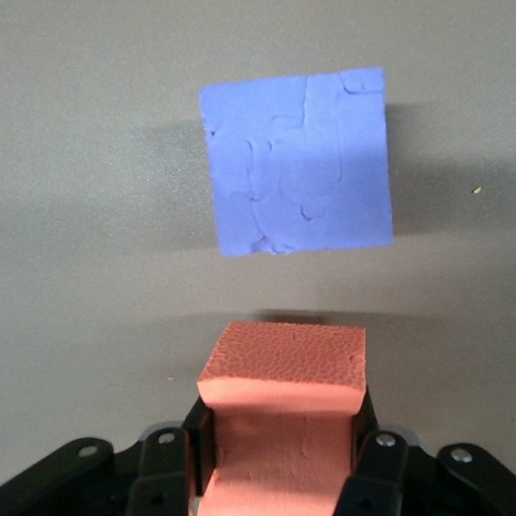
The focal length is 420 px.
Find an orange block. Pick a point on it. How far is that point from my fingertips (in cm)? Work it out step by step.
Where the fingertips would meet: at (286, 420), depth ≈ 16.4 cm
Orange block: at (282, 386), depth ≈ 13.1 cm
Forward = object depth − fingertip depth = 13.1 − 16.4 = -3.3 cm
Right of the fingertips ≈ 0.1 cm
Down from the fingertips ≈ -2.3 cm
Total distance = √(forward² + right² + down²) = √((-3.3)² + 0.1² + (-2.3)²) = 4.0 cm
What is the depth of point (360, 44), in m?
0.185
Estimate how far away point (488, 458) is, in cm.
10.8
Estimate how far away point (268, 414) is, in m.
0.135
